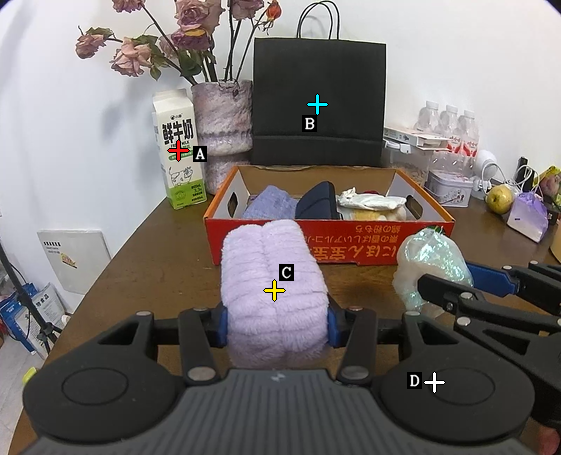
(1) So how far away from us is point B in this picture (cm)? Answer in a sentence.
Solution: In camera coordinates, point B has a depth of 43.8 cm.
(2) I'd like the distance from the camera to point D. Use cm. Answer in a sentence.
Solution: The z-distance from the camera to point D is 4.9 cm.
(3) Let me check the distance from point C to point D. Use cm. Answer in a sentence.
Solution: Point C and point D are 8.1 cm apart.
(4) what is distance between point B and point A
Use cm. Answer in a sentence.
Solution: The Euclidean distance from point B to point A measures 26.8 cm.
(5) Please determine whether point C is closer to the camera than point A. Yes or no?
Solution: Yes.
